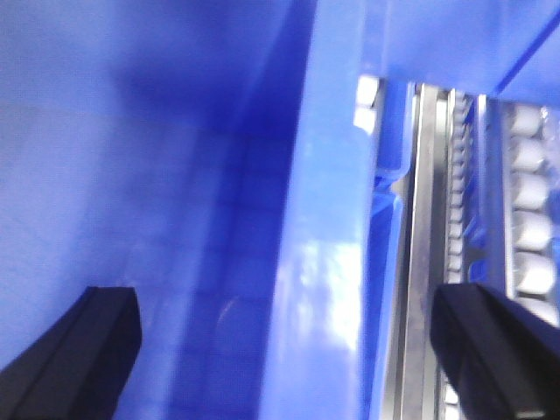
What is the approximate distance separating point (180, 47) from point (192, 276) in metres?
0.139

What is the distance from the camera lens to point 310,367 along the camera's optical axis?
100 mm

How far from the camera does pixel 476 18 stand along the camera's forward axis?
0.998 feet

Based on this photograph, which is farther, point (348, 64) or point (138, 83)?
point (138, 83)

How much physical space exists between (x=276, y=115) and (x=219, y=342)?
151mm

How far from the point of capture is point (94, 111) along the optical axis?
31.8cm

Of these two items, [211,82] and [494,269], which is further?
[494,269]

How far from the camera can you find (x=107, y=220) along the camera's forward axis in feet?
0.952

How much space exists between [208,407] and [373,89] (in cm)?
24.3

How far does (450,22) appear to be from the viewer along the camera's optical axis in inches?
12.15

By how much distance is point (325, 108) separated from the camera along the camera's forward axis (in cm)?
13.8

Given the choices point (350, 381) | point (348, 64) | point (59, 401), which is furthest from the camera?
point (348, 64)

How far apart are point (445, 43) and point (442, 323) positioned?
27.5 cm

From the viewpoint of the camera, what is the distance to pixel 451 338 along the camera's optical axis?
10.4cm

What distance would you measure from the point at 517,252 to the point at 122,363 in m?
0.335

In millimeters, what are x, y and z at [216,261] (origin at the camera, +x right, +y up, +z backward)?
(-41, -43, -281)

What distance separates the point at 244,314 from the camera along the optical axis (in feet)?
0.884

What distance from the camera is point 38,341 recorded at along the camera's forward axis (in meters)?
0.090

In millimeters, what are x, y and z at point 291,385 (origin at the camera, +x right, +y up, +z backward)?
(3, -43, -98)

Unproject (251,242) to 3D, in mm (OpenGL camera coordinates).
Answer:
(-18, -31, -288)

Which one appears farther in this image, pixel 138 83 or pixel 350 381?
pixel 138 83

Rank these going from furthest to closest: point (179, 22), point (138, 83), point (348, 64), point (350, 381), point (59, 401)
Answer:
point (138, 83) → point (179, 22) → point (348, 64) → point (350, 381) → point (59, 401)

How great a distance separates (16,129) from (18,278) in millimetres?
110
